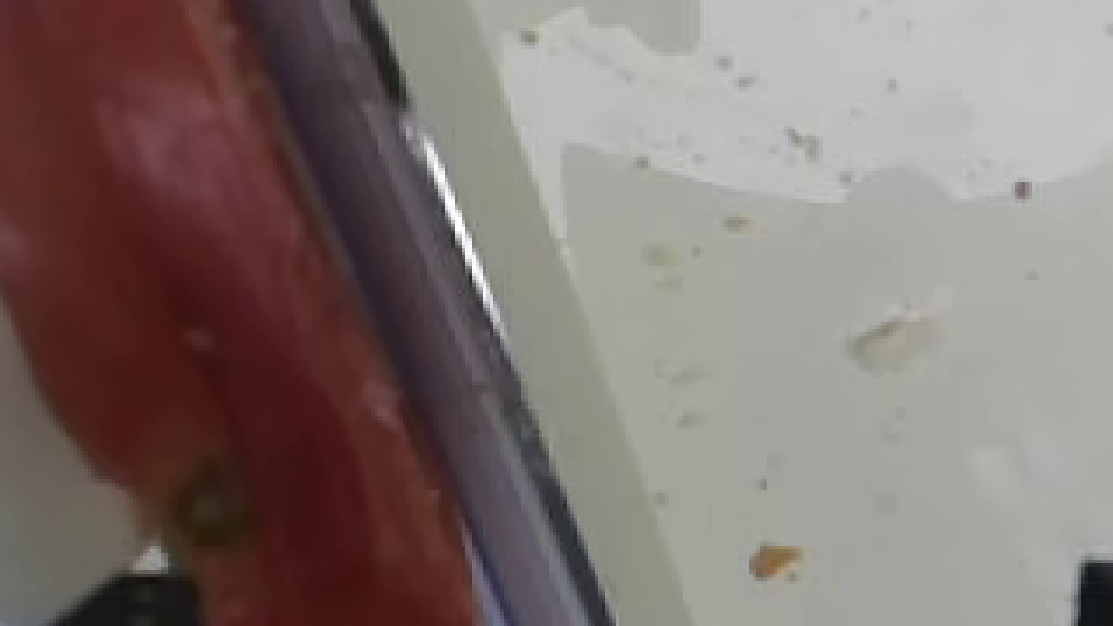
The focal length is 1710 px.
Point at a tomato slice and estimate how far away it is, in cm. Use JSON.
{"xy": [365, 536], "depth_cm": 15.0}
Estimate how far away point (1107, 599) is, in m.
0.11
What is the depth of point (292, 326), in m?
0.14
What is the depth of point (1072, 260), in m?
0.22
